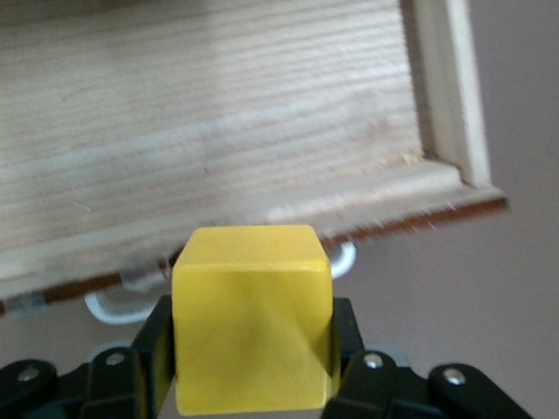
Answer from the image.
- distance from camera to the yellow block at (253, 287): 14 centimeters.
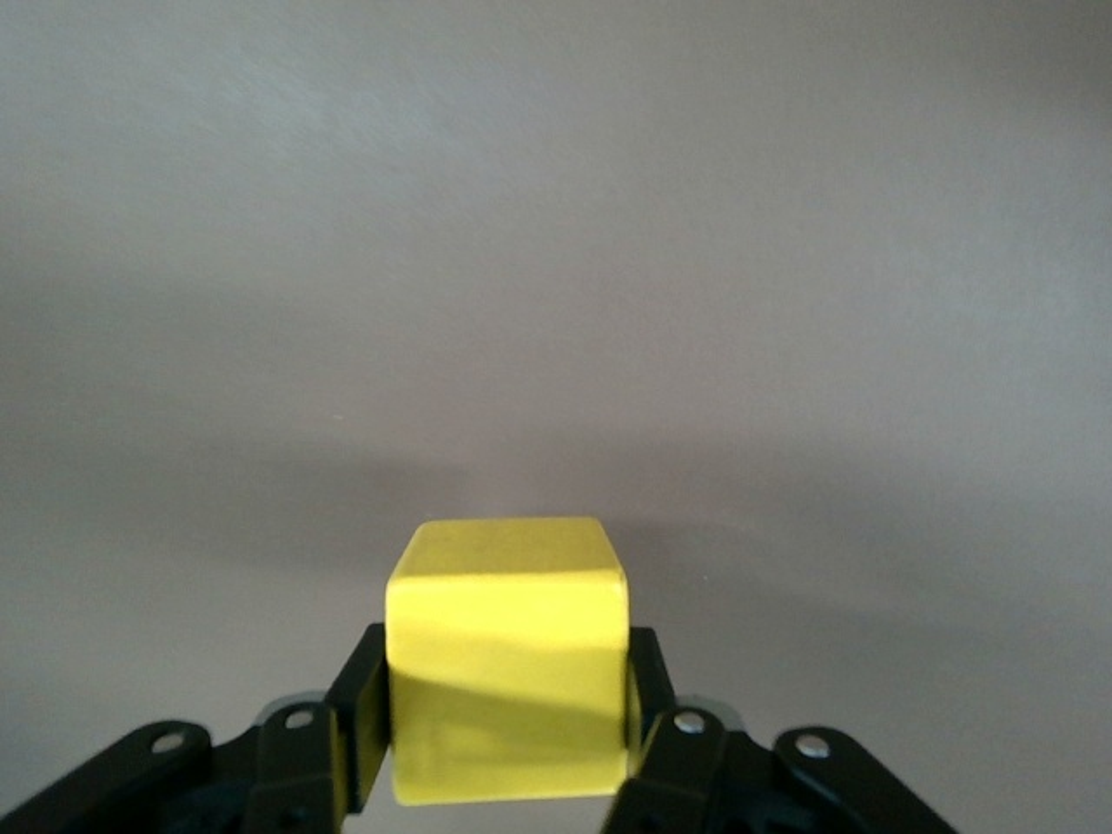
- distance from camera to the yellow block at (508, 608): 14 centimeters.
